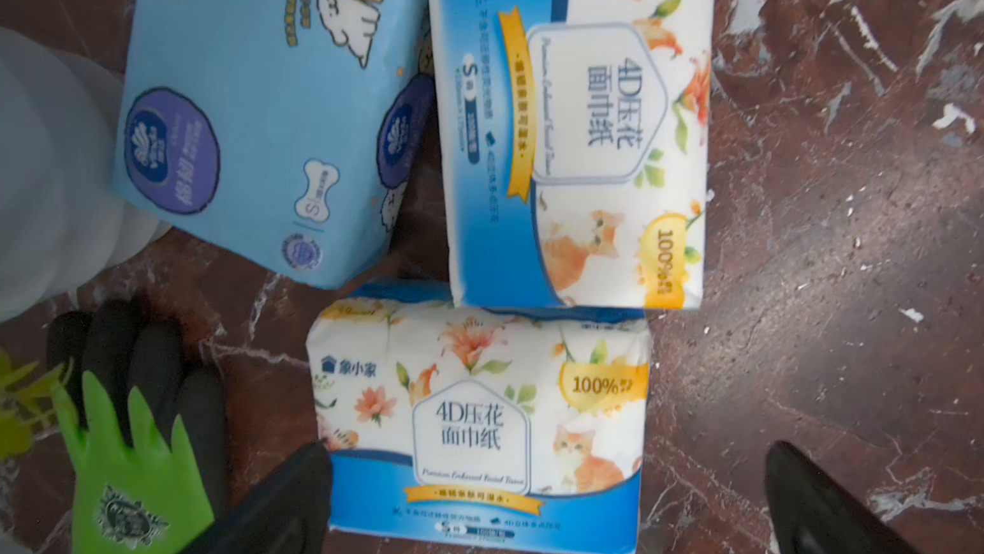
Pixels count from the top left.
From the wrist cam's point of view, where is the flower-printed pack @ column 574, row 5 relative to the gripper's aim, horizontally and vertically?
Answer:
Right: 0.6 cm, then up: 8.4 cm
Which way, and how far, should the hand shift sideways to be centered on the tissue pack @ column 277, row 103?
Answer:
Left: 10.1 cm
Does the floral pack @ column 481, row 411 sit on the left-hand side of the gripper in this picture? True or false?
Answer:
True
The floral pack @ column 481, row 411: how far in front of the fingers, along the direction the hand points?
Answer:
About 4.8 cm
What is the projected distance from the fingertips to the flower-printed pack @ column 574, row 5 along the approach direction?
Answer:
About 8.0 cm
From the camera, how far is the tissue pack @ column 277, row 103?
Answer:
About 15.7 cm
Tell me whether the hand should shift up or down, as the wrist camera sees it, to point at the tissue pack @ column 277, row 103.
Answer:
Up
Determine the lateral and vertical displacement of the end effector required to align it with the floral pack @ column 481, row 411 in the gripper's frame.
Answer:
Left: 2.6 cm, then down: 4.0 cm
